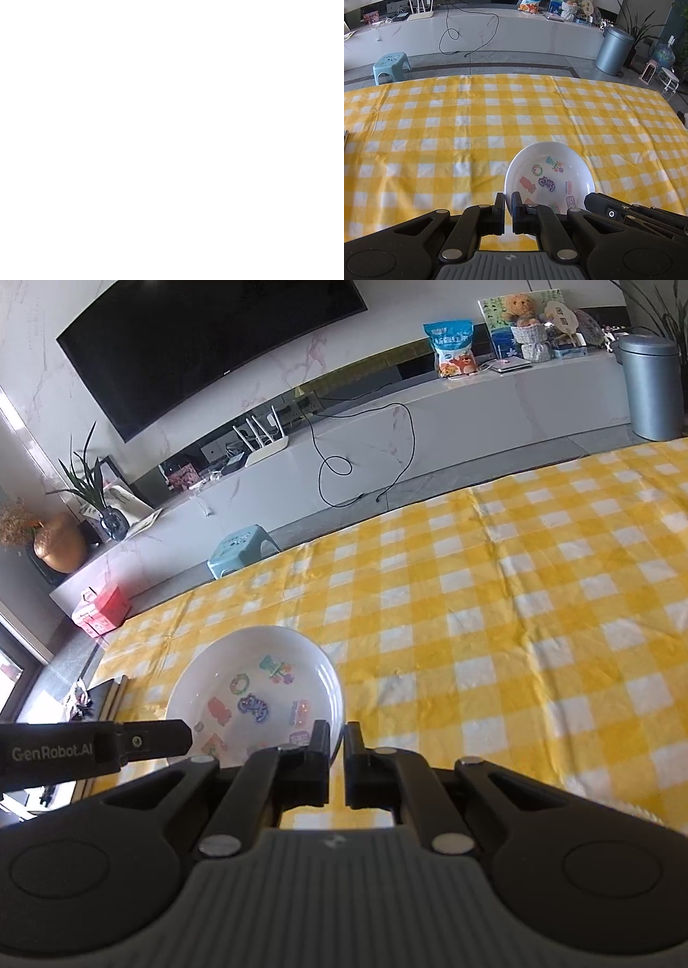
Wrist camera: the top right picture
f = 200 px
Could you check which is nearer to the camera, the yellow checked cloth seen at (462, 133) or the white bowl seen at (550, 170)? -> the white bowl
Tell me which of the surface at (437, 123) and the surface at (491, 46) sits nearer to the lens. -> the surface at (437, 123)
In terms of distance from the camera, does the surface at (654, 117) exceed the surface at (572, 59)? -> no
